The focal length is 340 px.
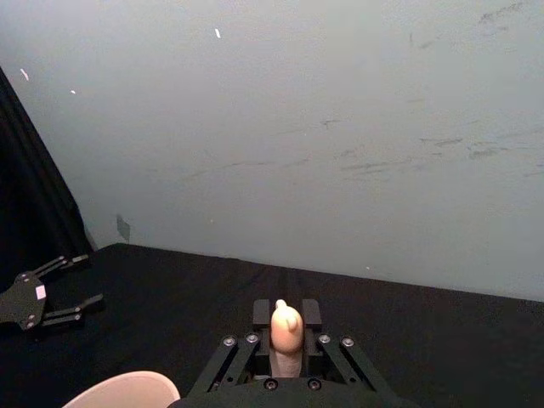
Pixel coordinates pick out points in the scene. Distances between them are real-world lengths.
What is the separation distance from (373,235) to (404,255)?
0.148ft

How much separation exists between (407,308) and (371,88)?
0.25 m

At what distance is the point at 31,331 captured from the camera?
1.096 feet

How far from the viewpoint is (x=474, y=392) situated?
0.920 feet

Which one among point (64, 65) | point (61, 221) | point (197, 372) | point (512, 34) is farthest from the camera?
point (61, 221)

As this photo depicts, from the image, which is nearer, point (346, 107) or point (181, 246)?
point (346, 107)

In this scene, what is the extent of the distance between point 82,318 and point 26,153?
709 mm

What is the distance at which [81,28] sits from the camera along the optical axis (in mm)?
591

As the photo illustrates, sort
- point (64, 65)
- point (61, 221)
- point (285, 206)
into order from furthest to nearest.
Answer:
point (61, 221)
point (64, 65)
point (285, 206)

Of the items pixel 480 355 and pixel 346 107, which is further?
pixel 346 107

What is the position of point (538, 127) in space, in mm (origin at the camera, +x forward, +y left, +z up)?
(294, -238, 69)

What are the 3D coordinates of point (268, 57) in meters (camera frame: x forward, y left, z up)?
(0.413, 0.002, 0.182)

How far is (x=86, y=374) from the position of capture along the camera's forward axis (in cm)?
42.1

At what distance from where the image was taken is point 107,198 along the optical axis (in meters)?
0.81

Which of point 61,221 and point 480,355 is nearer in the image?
point 480,355

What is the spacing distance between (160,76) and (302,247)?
1.162 feet

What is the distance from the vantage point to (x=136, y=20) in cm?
50.9

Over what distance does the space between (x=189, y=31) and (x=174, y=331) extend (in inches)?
16.40

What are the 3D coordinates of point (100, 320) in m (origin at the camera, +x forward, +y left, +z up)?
(0.538, 0.275, -0.188)

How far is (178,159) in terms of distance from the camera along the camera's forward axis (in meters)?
0.60

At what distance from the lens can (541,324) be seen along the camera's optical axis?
32.2 centimetres

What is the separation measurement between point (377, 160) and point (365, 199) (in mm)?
55

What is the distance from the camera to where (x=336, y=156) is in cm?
42.0
